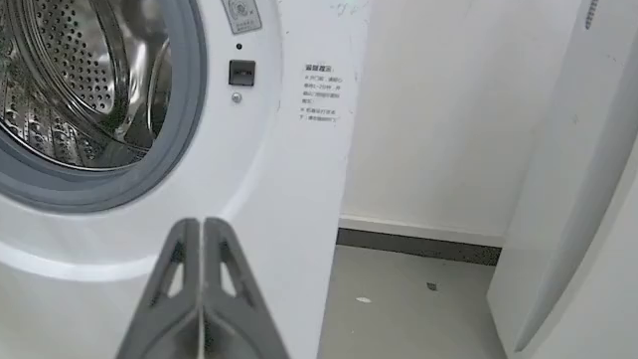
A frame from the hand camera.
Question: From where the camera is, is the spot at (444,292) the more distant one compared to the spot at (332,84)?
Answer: Yes.

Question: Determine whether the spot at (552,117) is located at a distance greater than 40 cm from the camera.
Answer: Yes.

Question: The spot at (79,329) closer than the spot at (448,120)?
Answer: Yes.

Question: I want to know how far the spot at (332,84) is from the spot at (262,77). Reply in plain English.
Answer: Looks like 6.1 cm.

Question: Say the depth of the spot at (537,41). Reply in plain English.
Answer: Maybe 88.6 cm.

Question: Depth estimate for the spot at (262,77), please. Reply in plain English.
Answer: Roughly 42.3 cm from the viewpoint.

